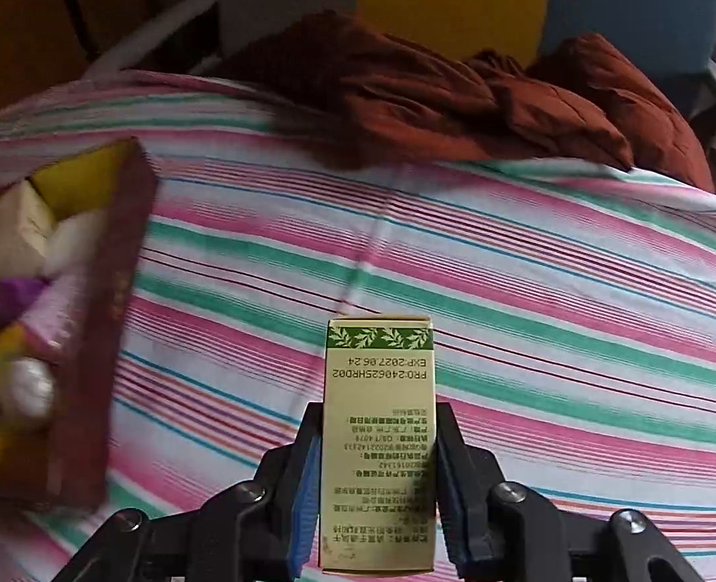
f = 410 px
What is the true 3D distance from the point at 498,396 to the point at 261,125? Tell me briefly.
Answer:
They're about 305 mm apart.
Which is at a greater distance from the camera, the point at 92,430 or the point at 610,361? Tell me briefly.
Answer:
The point at 610,361, I'd say.
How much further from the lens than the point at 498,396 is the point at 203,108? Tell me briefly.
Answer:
Close to 166 mm.
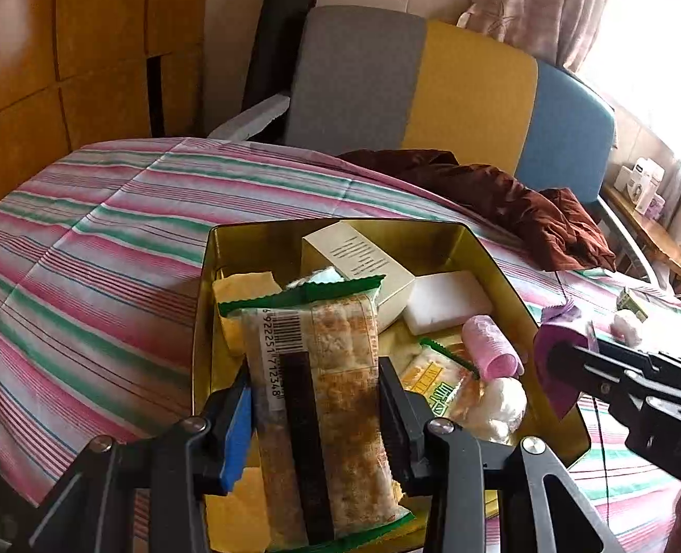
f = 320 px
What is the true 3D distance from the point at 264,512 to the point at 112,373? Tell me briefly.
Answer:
They're about 171 mm apart.
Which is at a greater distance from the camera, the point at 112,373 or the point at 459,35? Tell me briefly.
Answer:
The point at 459,35, I'd say.
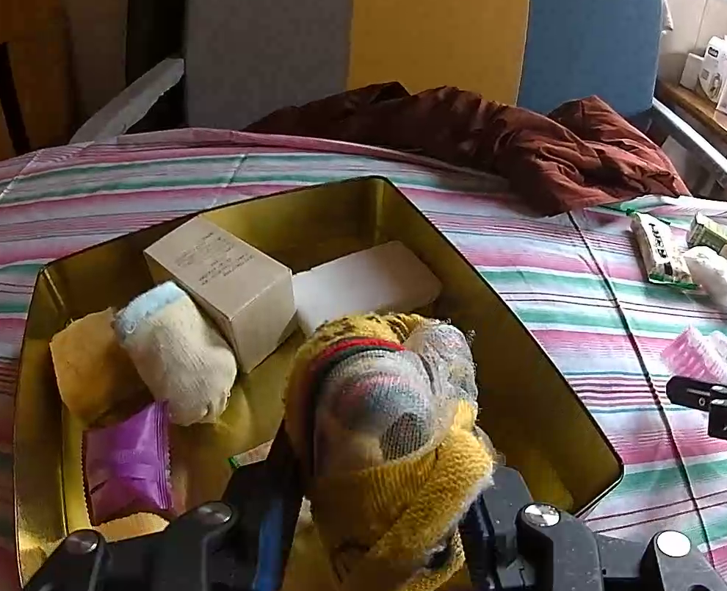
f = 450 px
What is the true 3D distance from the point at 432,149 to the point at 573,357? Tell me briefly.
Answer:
They're about 277 mm apart.
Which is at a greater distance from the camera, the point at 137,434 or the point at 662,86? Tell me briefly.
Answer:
The point at 662,86, I'd say.
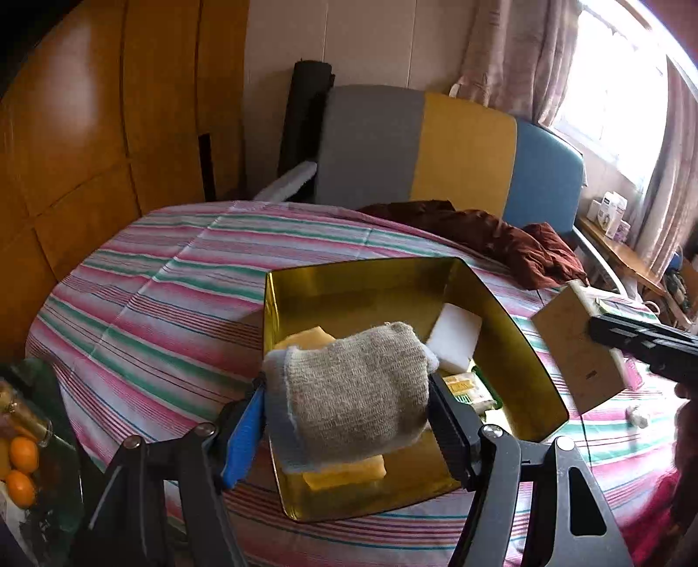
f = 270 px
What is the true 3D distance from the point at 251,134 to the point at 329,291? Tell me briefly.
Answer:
They're about 1276 mm apart.
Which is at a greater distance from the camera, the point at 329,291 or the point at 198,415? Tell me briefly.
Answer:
The point at 329,291, I'd say.
